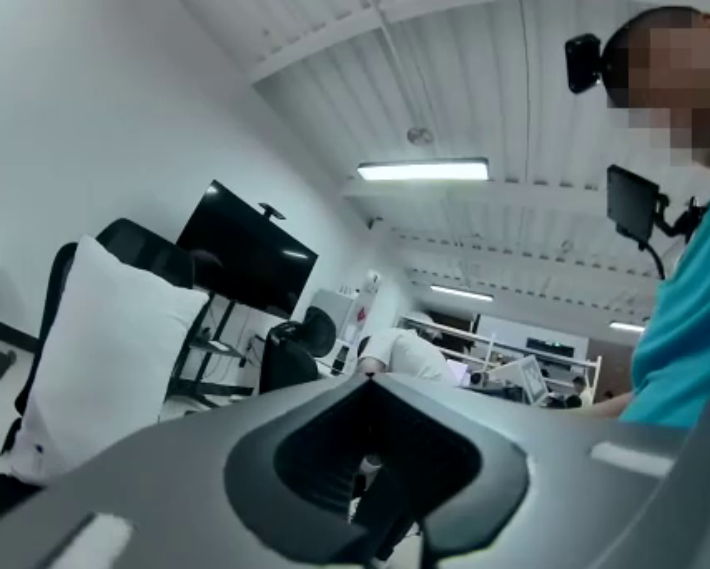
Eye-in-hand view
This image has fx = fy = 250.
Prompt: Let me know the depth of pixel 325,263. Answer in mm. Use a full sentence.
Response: In camera coordinates, pixel 325,263 has a depth of 3156 millimeters.

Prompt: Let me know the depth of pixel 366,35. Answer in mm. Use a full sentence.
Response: In camera coordinates, pixel 366,35 has a depth of 1234 millimeters.

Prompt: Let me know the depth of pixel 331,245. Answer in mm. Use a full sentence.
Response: In camera coordinates, pixel 331,245 has a depth of 3180 millimeters.

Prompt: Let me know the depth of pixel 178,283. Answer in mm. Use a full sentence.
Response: In camera coordinates, pixel 178,283 has a depth of 761 millimeters.

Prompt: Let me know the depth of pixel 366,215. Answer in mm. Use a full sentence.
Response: In camera coordinates, pixel 366,215 has a depth of 3639 millimeters.

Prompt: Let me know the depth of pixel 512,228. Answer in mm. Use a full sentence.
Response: In camera coordinates, pixel 512,228 has a depth of 2599 millimeters.

